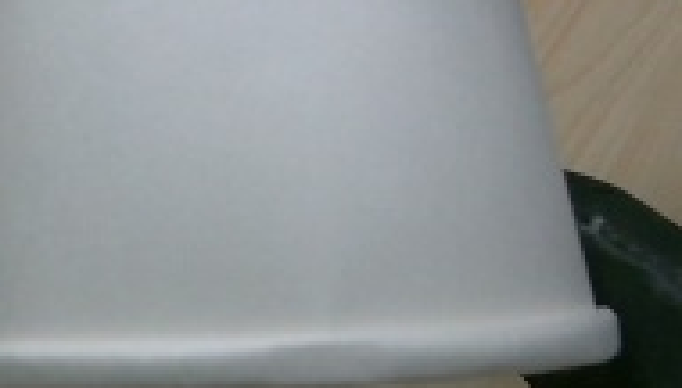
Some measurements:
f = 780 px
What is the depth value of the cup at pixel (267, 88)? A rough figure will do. 7 cm
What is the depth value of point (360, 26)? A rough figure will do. 7 cm
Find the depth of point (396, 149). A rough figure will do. 7 cm
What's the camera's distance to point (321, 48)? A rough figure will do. 7 cm
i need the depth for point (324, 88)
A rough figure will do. 7 cm
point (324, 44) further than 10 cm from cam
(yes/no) no
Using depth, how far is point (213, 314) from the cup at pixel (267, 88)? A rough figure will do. 2 cm
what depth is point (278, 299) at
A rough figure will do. 7 cm
